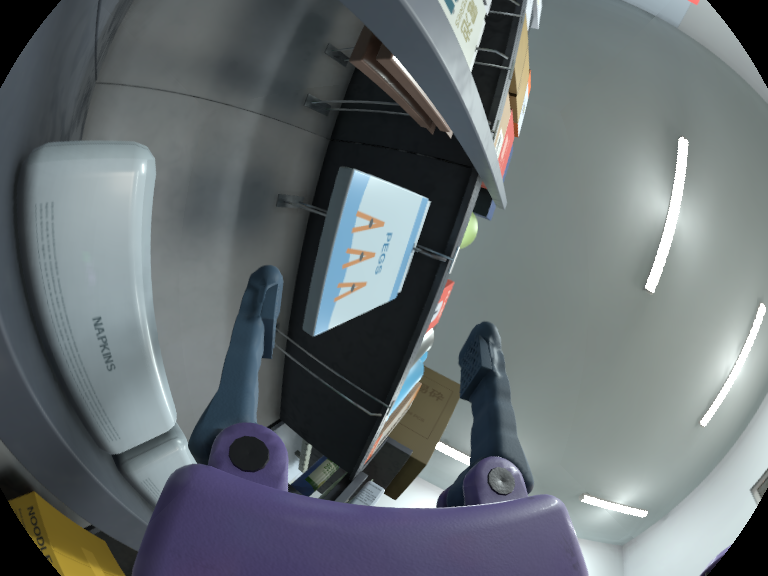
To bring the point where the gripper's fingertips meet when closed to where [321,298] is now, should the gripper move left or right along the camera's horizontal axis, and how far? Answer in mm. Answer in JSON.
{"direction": "left", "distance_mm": 45}

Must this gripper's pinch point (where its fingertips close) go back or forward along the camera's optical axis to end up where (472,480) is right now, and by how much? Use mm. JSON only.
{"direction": "back", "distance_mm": 82}

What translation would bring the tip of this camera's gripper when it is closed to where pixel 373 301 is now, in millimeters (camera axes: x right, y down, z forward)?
(-8, -1, 151)

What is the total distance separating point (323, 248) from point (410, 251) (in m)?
0.154

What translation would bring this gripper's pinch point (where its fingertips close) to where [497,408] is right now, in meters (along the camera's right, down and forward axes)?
(0.045, 0.029, -0.052)

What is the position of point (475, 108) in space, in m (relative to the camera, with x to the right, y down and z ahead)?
(0.064, -0.125, 0.144)

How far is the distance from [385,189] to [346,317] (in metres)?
0.123

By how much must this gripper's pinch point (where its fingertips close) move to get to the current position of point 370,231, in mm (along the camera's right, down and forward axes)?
(-8, -63, 83)

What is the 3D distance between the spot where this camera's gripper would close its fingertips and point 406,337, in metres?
0.334

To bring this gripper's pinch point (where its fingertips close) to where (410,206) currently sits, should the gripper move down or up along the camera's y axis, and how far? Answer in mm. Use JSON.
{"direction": "up", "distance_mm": 101}

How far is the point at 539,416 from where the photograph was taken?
5.322ft

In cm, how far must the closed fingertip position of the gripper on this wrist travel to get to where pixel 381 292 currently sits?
16.0

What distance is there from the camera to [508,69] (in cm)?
25.5

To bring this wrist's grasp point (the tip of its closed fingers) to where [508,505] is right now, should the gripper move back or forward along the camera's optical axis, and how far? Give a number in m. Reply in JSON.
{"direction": "back", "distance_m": 0.098}

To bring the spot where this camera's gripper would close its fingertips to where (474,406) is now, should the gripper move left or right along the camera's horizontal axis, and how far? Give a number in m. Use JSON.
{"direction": "right", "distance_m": 0.042}

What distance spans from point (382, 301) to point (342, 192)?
163 mm

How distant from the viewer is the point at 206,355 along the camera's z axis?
0.412 metres

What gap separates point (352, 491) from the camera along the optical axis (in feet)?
1.849

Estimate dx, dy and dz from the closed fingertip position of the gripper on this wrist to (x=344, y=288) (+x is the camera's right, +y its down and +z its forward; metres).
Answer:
(-0.030, -0.015, 0.086)

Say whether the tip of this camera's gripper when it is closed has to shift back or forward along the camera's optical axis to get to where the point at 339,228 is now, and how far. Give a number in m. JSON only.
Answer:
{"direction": "forward", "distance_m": 0.045}
